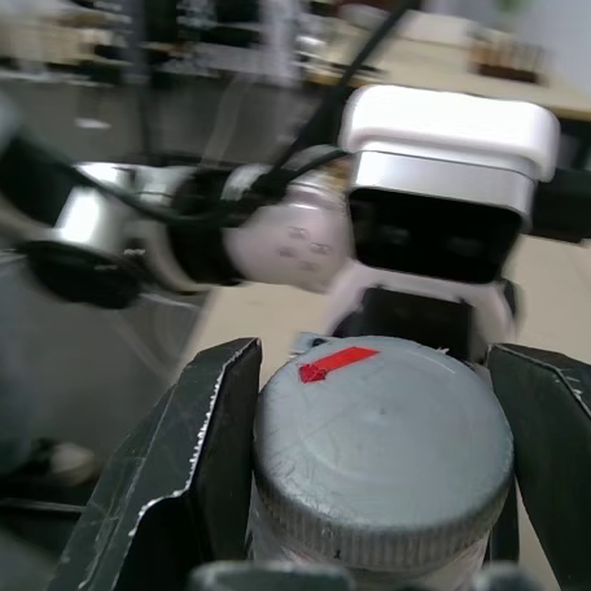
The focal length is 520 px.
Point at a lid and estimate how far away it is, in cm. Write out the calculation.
Position in the image: (381, 449)
Opposite edges: (255, 452), (512, 452)
Apparent size = 512 - 255 = 257 px
Physical size: about 4.2 cm
Distance = focal length * physical size / apparent size = 520 * 4.2 / 257 = 8.5 cm
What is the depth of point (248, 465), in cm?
8.4
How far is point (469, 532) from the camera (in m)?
0.08
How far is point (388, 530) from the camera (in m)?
0.07
